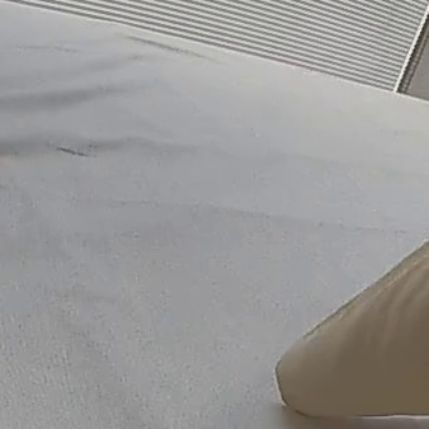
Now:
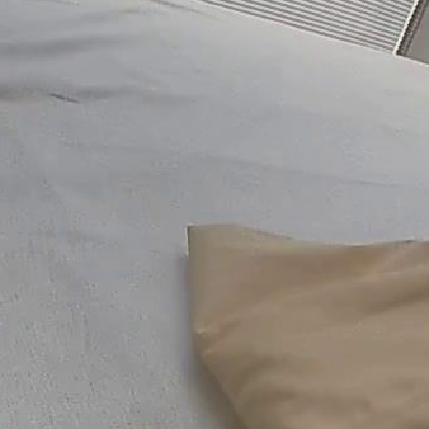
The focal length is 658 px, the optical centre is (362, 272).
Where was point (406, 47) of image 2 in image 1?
[408, 85]
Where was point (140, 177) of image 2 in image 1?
[148, 231]
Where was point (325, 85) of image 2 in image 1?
[328, 126]
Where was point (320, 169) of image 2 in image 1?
[325, 215]
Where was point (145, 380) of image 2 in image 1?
out of view
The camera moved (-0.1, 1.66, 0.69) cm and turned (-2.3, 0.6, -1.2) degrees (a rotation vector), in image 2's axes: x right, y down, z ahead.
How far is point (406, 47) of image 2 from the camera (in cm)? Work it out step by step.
Same point in image 1: (408, 85)
Lens distortion: too large to triangulate
Estimated depth ≈ 152.9 cm
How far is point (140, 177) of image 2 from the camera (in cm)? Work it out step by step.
Same point in image 1: (148, 231)
Lens distortion: too large to triangulate
Estimated depth ≈ 46.7 cm
